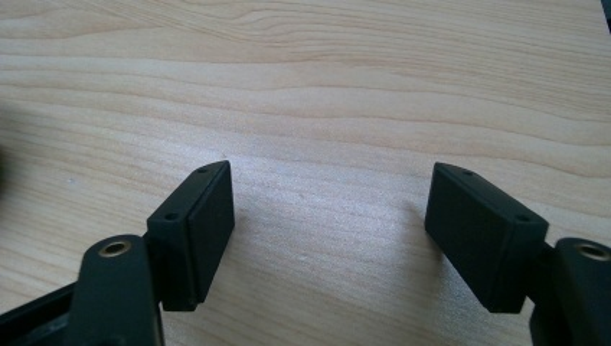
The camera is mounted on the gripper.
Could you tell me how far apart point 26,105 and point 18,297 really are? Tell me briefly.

roughly 8 cm

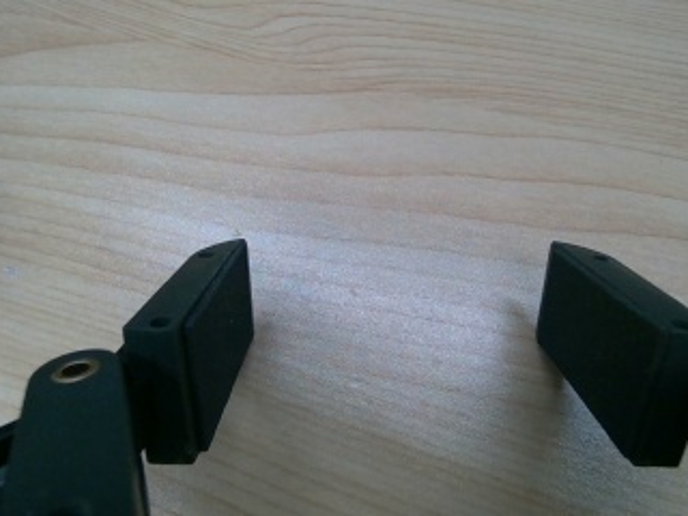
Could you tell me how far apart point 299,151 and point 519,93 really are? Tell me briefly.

roughly 7 cm

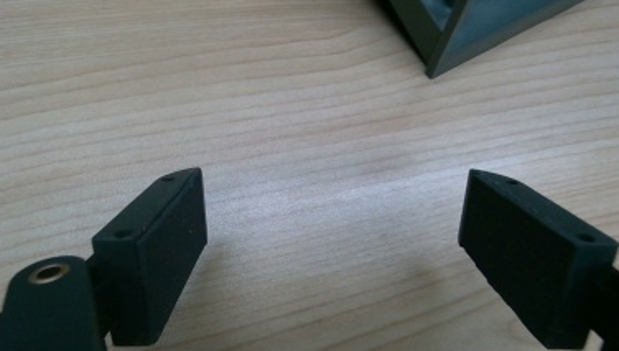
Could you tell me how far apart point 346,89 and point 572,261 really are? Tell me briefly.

roughly 10 cm

